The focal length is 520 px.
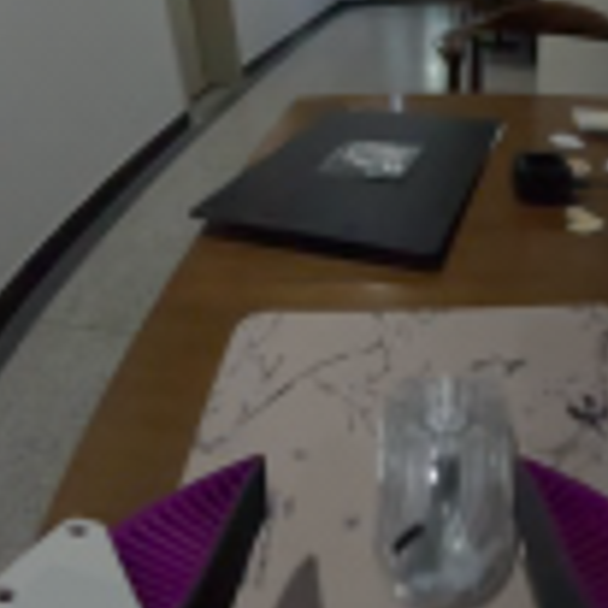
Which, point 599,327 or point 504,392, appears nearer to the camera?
point 504,392

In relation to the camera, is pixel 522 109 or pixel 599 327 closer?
pixel 599 327

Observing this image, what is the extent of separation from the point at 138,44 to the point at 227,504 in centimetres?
273.0

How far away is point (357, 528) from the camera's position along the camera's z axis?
0.743ft

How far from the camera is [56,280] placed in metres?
1.946

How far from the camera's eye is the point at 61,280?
6.353 feet

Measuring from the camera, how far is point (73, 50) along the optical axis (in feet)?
6.143

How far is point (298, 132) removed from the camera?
611mm

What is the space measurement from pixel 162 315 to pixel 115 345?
4.251 ft

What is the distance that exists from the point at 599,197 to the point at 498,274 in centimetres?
16.2

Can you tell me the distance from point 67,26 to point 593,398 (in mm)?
2293

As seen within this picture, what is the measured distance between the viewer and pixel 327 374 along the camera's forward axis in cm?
30.6

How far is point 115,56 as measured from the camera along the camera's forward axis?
216.4 cm

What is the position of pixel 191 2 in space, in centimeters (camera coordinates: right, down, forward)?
(-90.9, -216.5, 326.7)

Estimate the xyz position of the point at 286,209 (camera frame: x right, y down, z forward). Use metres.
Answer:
(-0.017, -0.082, 0.445)

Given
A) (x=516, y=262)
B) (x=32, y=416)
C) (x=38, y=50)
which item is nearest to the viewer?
(x=516, y=262)

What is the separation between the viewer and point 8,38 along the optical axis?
1.484 metres
